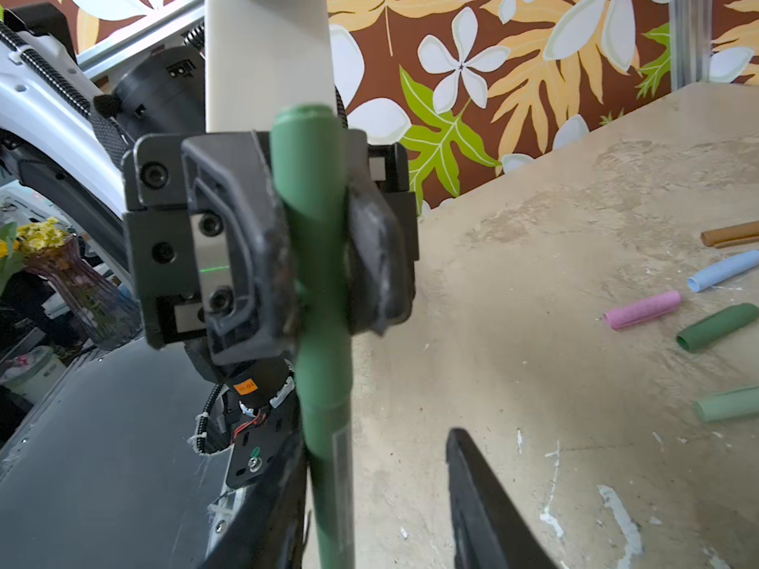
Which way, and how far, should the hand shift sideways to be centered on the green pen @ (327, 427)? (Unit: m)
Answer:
left by 0.009 metres
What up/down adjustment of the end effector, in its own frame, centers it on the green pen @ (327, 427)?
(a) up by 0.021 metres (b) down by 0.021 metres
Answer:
a
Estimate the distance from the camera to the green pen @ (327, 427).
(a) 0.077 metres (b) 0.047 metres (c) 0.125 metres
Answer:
a
